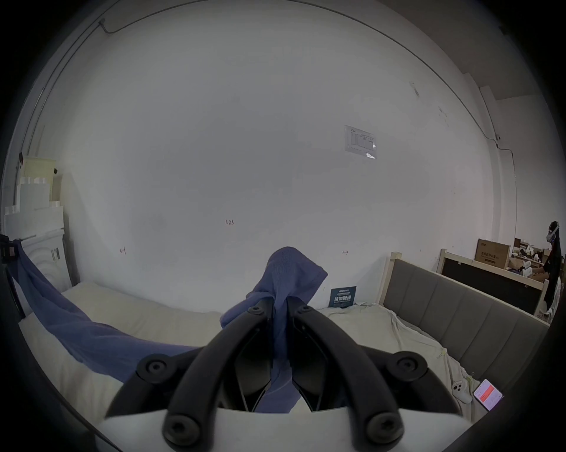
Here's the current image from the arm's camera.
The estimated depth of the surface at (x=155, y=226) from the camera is 66.8 cm.
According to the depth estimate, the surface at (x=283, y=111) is 72.2 cm from the camera.
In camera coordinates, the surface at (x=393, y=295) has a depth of 77.6 cm.
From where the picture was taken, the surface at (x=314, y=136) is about 76.7 cm away.
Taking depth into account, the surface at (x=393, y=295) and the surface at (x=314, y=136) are 98.1 cm apart.
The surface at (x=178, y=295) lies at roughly 72.0 cm from the camera.
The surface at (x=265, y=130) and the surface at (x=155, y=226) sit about 71.2 cm from each other.
